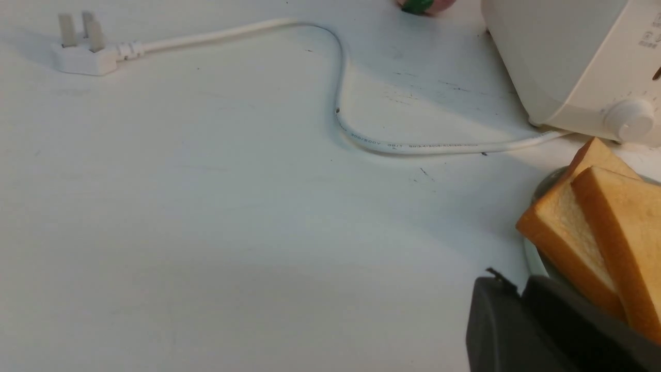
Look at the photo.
<question>Is distance camera to pixel <527, 128> smaller than 20 cm? Reply YES or NO.</question>
<answer>NO</answer>
<question>Estimate how far from the lens pixel <385, 193> is.</question>
<answer>Depth: 28.7 cm.</answer>
<question>From the camera's point of view, how much farther is pixel <511, 190> than pixel <539, 249>?</question>
<answer>Around 7.8 cm deeper.</answer>
<question>Could you estimate how far pixel <335, 217> is from the camera?</question>
<answer>Somewhere near 26.2 cm.</answer>
<question>Pixel <529, 101> is how far from the camera?</question>
<answer>Roughly 37.8 cm from the viewpoint.</answer>
<question>How far into the scene is pixel <449, 218>, counting from the camera?</question>
<answer>Looks like 28.7 cm.</answer>
